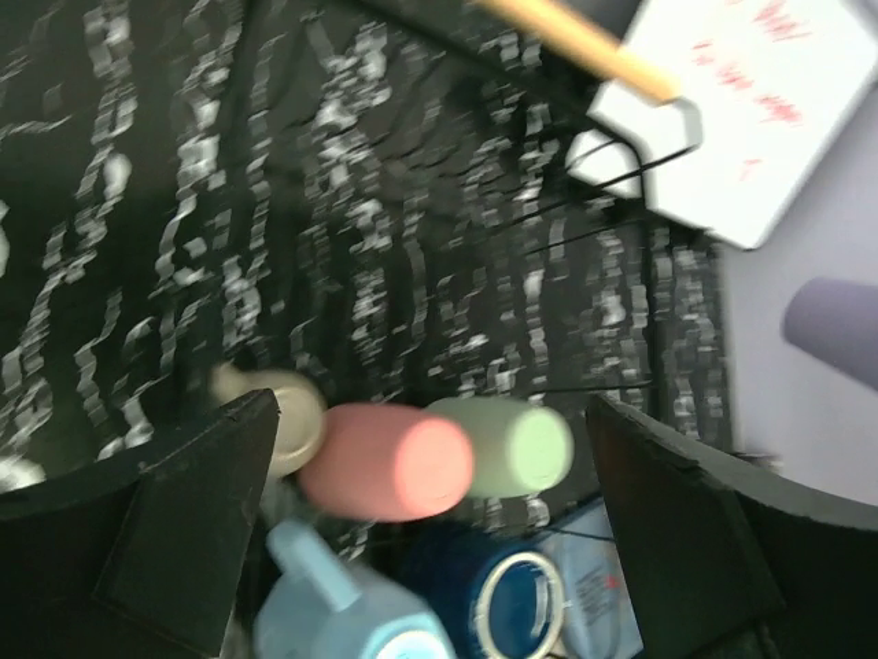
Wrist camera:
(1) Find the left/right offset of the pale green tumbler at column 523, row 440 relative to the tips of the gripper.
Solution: 53 mm right
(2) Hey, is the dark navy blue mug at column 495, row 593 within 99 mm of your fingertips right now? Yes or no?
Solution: no
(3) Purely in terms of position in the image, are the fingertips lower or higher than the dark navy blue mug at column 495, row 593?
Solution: higher
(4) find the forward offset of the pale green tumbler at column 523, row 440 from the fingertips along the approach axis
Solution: 86 mm
